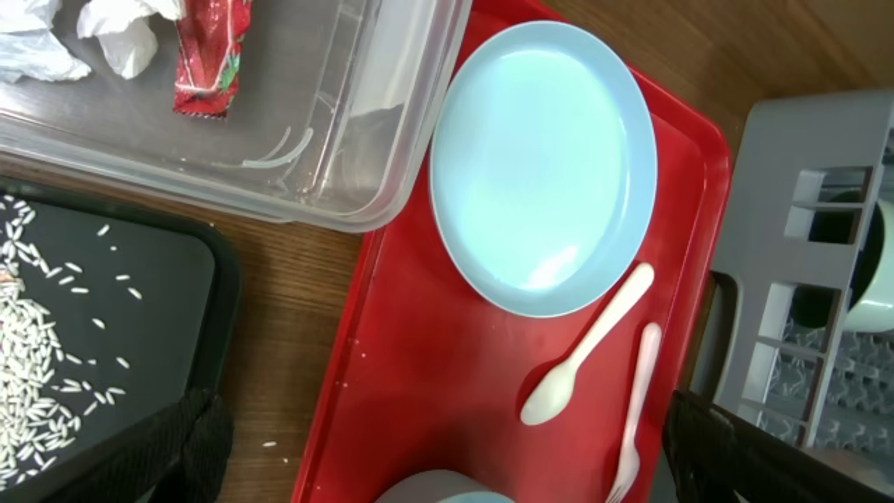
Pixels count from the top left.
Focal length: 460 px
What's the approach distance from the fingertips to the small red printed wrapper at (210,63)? Approx. 14.2 cm.
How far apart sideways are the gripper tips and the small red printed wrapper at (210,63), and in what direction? Left: 10.3 cm.
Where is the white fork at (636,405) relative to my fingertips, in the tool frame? Right: 15.6 cm, down: 20.4 cm and forward: 20.9 cm.
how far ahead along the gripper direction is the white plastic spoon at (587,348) Approx. 20.1 cm.
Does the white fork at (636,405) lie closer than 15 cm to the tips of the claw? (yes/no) No.
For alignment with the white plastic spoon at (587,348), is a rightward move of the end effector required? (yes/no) Yes.
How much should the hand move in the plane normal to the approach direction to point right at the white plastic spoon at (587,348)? Right: 10.4 cm and down: 14.0 cm.
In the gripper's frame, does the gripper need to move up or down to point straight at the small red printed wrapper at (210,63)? Up.
